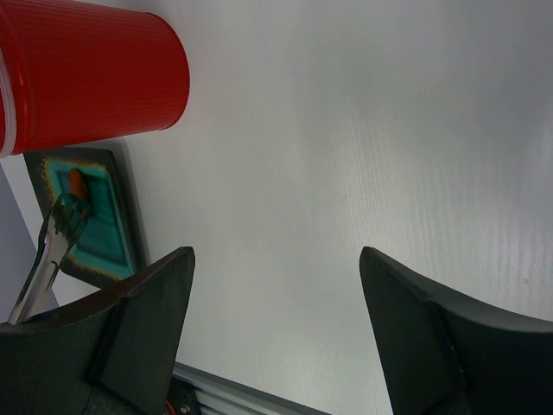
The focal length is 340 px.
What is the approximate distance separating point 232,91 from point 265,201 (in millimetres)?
98

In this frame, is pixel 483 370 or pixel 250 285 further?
pixel 250 285

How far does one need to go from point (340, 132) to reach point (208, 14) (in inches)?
5.77

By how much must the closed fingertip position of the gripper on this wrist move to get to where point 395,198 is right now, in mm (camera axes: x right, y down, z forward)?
(84, -28, 91)

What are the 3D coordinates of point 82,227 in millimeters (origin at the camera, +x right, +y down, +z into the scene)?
(-264, 22, 448)

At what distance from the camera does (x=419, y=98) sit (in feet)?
0.694

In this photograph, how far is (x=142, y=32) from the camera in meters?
0.265

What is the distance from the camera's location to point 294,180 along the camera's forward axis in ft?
0.917

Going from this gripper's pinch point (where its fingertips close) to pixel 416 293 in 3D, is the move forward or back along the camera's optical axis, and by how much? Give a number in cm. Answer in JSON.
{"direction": "back", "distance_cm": 5.8}

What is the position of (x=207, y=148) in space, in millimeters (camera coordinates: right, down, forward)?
(-68, -59, 318)

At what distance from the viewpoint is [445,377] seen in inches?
2.92

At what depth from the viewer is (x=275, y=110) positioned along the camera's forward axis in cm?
26.8

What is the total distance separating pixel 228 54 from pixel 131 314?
0.242 m

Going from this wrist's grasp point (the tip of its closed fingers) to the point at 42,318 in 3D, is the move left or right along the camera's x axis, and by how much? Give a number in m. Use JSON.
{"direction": "left", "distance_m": 0.051}

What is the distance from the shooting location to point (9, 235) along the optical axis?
0.641 metres

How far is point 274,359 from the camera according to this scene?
36.6cm

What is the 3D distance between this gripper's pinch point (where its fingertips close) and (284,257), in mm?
164

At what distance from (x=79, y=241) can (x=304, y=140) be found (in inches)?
16.10

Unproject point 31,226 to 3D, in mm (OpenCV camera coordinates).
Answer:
(-441, 26, 594)

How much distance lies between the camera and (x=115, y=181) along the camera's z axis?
384 mm

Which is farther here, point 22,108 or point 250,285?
point 250,285

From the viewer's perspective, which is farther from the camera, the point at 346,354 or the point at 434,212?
the point at 346,354

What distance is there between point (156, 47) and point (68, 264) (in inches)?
15.76

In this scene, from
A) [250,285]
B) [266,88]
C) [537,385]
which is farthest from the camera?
[250,285]

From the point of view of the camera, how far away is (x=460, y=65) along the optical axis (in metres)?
0.194

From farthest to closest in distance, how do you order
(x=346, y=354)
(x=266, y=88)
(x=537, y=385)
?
(x=346, y=354) → (x=266, y=88) → (x=537, y=385)

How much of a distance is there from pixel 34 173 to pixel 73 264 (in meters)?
0.145
